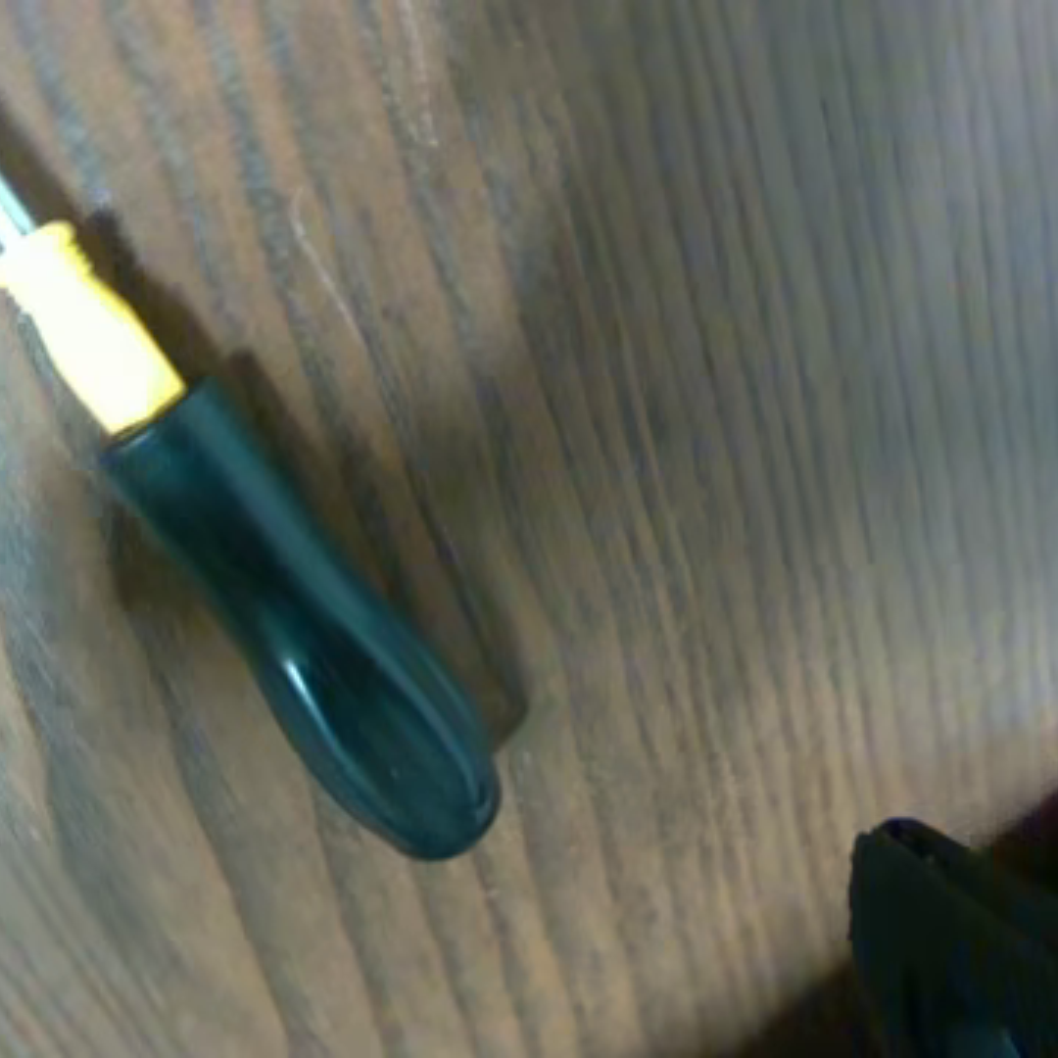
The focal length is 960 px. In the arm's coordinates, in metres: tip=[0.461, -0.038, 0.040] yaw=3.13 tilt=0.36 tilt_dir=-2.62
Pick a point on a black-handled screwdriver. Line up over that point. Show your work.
Black-handled screwdriver: pixel (377, 718)
Spot straight below the gripper: (306, 728)
Offset right in the picture ≈ 0.009 m
Offset up in the picture ≈ 0.001 m
Picture right, in the arm's axes = (cos(yaw), sin(yaw)) = (cos(3.13), sin(3.13)) = (-1.000, 0.012)
Picture up, in the arm's axes = (-sin(yaw), cos(yaw)) = (-0.012, -1.000)
Move = offset right × picture right + offset up × picture up = 0.009 × (-1.000, 0.012) + 0.001 × (-0.012, -1.000) = (-0.009, -0.001) m
Target = tip + move = (0.461, -0.038) + (-0.009, -0.001) = (0.452, -0.039) m
Distance to move = √((-0.009)² + (-0.001)²) = 0.009 m
Lined up before the move (within 0.02 m)? 0.009 < 0.02, so yes
